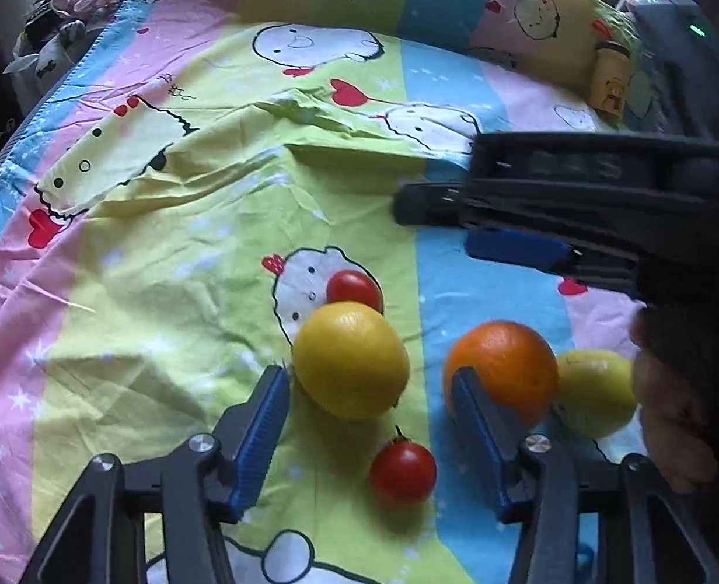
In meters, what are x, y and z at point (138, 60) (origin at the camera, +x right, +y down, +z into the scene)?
(-0.259, -0.263, 0.288)

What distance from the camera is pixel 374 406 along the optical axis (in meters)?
0.149

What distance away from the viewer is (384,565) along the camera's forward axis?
0.410ft

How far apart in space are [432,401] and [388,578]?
9.9 cm

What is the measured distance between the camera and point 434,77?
36.7 cm

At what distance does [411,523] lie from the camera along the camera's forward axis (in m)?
0.150

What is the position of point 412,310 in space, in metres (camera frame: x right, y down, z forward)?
(0.032, 0.011, 0.216)

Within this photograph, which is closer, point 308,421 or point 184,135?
point 308,421

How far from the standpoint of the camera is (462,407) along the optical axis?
0.110 metres

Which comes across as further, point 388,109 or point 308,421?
point 388,109

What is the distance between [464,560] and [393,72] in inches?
17.40

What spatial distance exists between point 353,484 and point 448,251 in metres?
0.163

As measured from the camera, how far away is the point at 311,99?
276 mm

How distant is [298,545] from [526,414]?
120mm

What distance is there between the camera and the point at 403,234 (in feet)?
0.784

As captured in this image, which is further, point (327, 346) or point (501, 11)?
point (501, 11)

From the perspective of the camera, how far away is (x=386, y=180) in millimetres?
239
